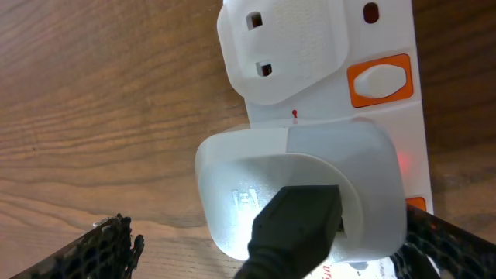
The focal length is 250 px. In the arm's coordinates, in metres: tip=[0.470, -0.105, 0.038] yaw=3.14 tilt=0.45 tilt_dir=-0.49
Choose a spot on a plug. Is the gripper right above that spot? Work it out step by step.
Plug: at (284, 43)
Going straight down, the gripper lands at: (245, 230)
Offset right in the image ~ 0.008 m
Offset up in the image ~ 0.069 m
Image right, in the arm's axes = (cos(yaw), sin(yaw)) = (cos(3.14), sin(3.14)) = (-1.000, 0.002)
Image up, in the arm's axes = (-sin(yaw), cos(yaw)) = (-0.002, -1.000)
Move = offset right * image right + offset up * image up = 0.008 * (-1.000, 0.002) + 0.069 * (-0.002, -1.000) = (-0.008, -0.069) m
New position = tip + move = (0.470, -0.105) + (-0.008, -0.069) = (0.462, -0.174) m
Distance to move = sqrt((-0.008)**2 + (-0.069)**2) = 0.069 m
Lined up (within 0.02 m)? 0.069 >= 0.02, so no
